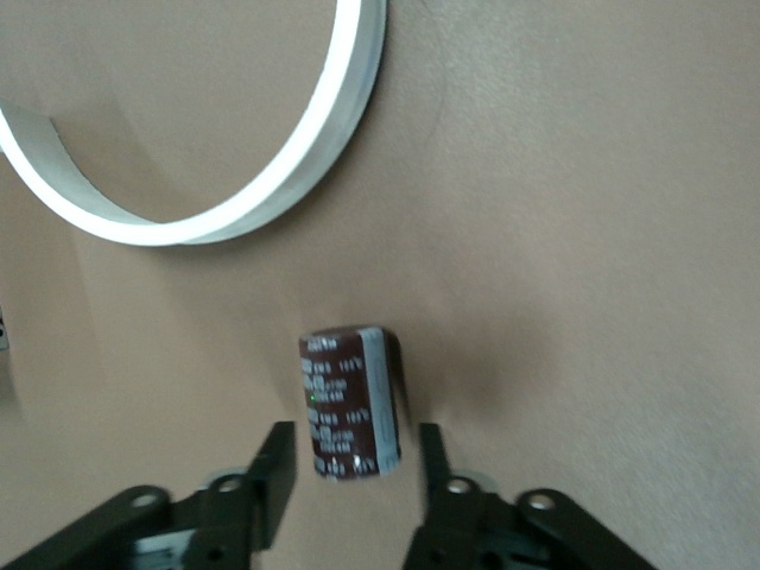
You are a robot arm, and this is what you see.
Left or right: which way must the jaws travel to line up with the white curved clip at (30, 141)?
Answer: left
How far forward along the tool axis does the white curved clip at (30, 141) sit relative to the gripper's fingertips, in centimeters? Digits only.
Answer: 2.8
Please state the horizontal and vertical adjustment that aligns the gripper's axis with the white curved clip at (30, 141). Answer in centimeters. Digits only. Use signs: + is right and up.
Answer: -13.1, 11.9
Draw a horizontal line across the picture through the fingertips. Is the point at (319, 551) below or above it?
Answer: below
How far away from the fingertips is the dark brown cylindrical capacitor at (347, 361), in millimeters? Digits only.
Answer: 45
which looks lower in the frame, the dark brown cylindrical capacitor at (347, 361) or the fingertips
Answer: the fingertips
